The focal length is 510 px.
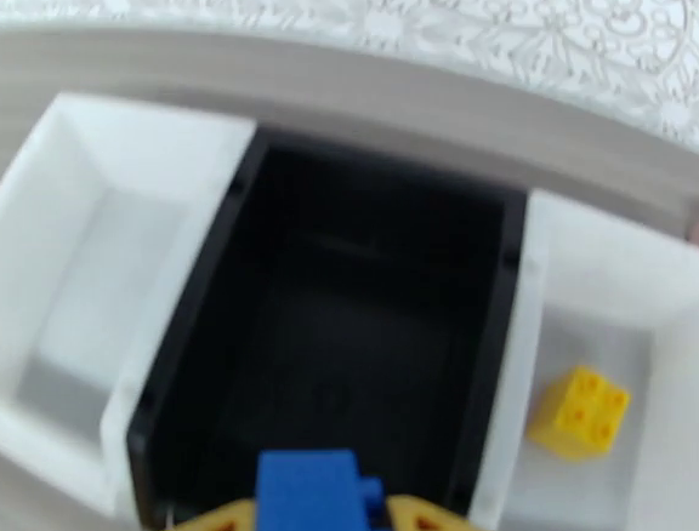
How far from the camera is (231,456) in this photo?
22.6cm

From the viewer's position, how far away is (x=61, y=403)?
234mm

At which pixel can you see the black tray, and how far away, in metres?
(380, 165), 0.204 metres

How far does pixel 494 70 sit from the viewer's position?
36.1 cm

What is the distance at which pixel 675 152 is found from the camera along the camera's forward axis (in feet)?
1.04

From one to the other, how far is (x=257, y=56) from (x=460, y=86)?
0.481 ft

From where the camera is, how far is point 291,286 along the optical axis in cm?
26.3

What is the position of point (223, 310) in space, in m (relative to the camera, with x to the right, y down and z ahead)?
(-0.051, 0.019, 0.204)

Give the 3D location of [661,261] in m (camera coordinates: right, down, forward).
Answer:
(0.144, -0.003, 0.199)

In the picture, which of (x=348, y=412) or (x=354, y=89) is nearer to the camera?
(x=348, y=412)

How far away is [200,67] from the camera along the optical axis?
0.34m

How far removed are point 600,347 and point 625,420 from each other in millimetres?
44

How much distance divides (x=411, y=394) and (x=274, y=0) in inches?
11.99

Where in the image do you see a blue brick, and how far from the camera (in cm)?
(312, 512), 7.6 cm

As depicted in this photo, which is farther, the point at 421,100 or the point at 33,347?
the point at 421,100

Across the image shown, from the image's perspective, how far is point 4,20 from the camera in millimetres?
410

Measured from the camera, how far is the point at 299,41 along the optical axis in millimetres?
349

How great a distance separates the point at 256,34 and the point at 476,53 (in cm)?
17.6
